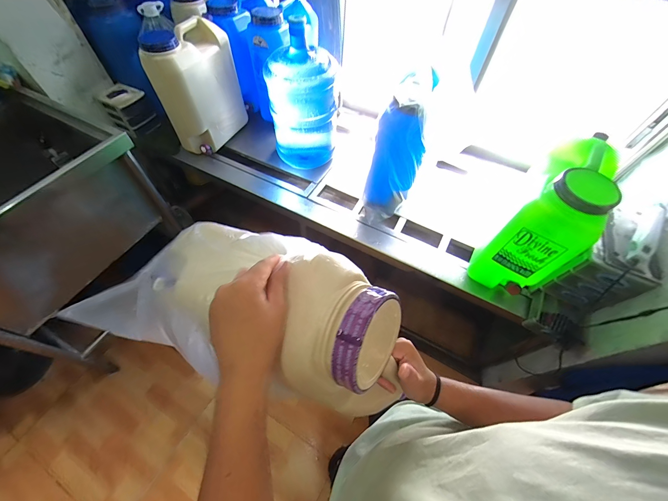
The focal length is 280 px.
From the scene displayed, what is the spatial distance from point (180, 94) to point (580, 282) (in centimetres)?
147.7

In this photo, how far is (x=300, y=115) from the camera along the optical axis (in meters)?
1.018

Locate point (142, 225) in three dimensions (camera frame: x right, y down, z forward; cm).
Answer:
(-85.9, -11.4, 126.1)

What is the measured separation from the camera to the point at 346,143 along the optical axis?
1.519m

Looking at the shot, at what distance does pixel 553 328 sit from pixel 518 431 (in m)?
0.818

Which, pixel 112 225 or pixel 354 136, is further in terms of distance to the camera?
pixel 354 136

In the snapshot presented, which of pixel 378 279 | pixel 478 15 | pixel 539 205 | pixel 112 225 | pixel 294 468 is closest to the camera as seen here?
pixel 539 205

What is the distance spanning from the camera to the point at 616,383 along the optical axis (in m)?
0.829

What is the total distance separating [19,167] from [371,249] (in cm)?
167.3

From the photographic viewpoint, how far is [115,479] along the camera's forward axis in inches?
47.38

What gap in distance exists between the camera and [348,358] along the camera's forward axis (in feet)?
0.921

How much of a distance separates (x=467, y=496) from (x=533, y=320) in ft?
2.755

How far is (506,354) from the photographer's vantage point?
4.071 feet

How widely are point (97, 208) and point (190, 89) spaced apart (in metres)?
0.569

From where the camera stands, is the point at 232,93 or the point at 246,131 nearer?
the point at 232,93

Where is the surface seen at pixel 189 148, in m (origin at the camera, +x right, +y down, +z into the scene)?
(-0.650, -0.458, 1.263)

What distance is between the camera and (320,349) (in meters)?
0.301

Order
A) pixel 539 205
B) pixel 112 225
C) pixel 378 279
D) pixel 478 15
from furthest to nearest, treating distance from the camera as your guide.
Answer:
pixel 378 279
pixel 112 225
pixel 478 15
pixel 539 205

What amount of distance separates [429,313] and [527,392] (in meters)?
0.611

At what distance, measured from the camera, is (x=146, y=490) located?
3.884 ft

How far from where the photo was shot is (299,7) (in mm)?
1227

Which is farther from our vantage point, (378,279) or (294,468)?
(378,279)

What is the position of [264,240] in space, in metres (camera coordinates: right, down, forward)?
(-0.101, -0.015, 0.412)
